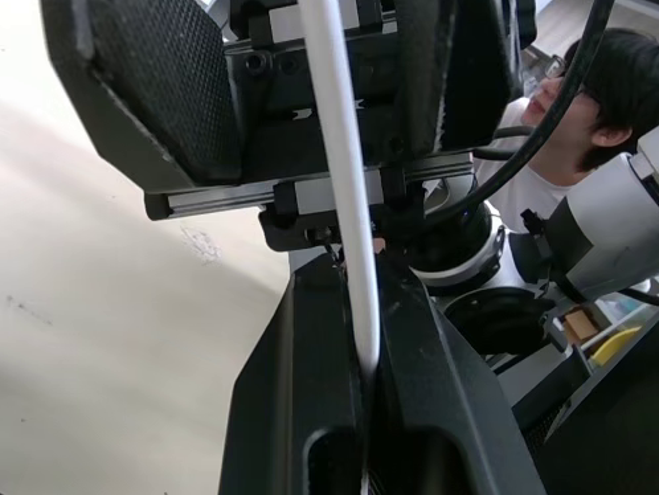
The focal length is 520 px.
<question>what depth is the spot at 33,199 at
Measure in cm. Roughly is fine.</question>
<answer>22 cm</answer>
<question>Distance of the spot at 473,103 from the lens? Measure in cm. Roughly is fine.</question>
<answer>7 cm</answer>
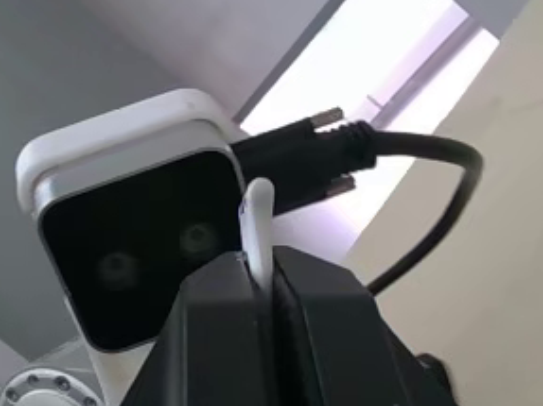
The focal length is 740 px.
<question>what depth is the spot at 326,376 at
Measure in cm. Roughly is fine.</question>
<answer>7 cm</answer>
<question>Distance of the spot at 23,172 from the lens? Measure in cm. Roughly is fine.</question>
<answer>15 cm</answer>
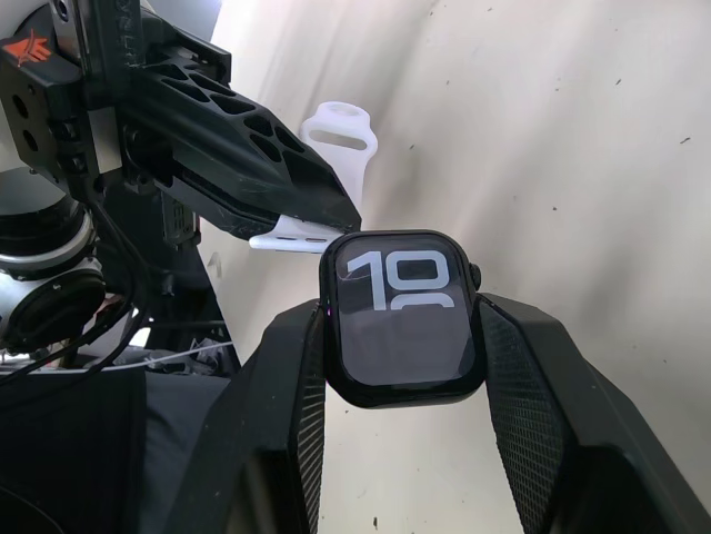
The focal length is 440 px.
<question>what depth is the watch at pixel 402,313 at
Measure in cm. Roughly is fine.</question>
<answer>10 cm</answer>
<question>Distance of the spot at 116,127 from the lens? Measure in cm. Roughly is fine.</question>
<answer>13 cm</answer>
